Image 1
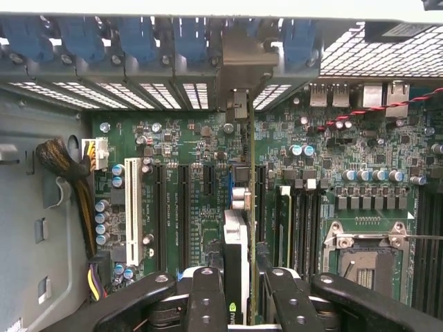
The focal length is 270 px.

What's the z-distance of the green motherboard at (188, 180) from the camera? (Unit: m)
Approx. 0.219 m.
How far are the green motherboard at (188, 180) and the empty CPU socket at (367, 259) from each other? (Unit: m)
Approx. 0.169 m.
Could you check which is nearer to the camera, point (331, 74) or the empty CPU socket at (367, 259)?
Point (331, 74).
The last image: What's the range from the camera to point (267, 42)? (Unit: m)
Approx. 0.112 m.
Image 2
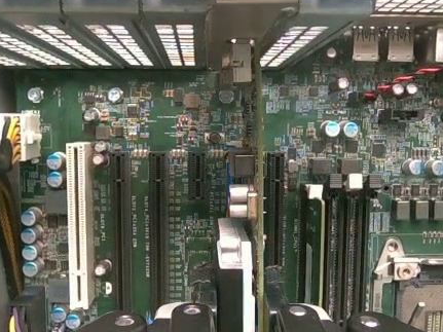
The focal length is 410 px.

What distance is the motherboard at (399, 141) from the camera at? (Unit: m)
Approx. 0.222 m.
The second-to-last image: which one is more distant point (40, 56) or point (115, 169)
Point (115, 169).
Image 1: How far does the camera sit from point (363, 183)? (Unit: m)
Approx. 0.230 m.
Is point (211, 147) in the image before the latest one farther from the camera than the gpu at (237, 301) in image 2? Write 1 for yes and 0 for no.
1
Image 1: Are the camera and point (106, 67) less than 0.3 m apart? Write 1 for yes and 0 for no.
1
